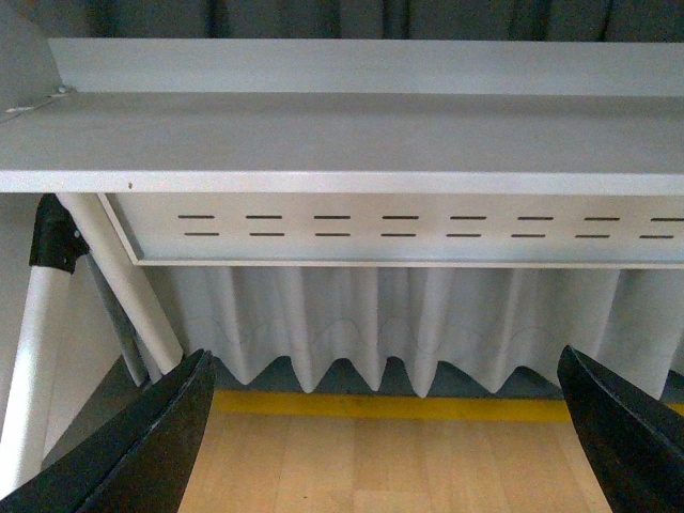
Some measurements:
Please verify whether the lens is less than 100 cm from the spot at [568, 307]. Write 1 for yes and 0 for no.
1
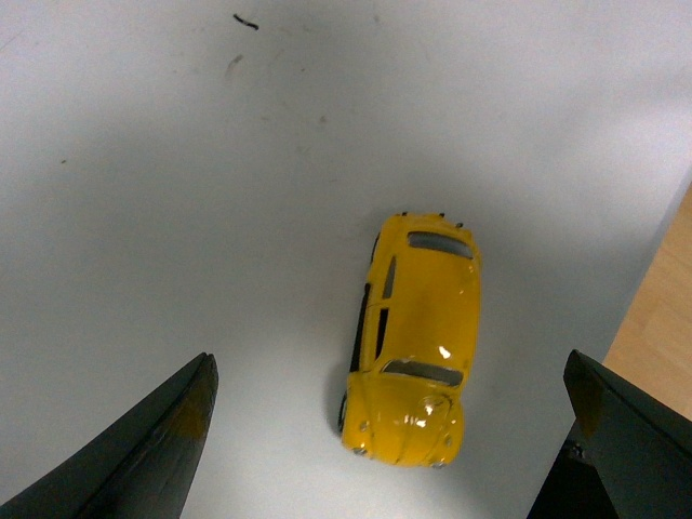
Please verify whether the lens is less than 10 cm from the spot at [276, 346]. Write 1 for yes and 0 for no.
0
